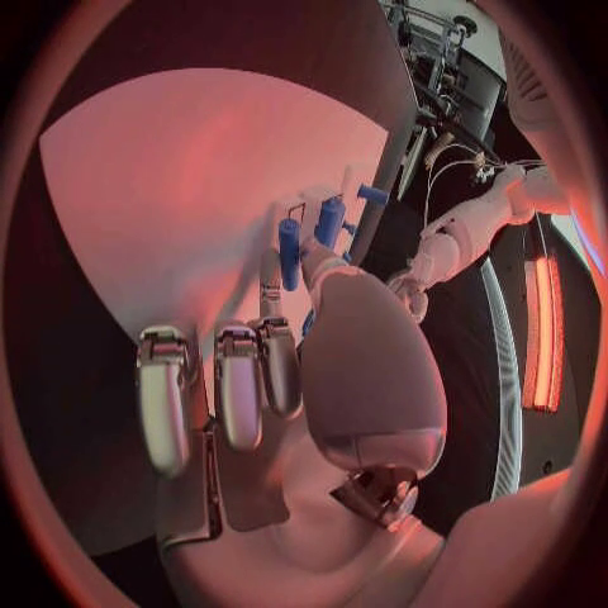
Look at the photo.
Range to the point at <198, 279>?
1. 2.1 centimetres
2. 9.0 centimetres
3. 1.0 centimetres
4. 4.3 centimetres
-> 2
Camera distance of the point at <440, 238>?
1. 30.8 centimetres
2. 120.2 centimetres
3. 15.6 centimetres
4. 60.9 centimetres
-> 1
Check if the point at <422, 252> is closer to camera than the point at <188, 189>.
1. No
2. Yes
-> 1
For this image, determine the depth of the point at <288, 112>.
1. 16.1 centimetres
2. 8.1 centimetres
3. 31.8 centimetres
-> 2
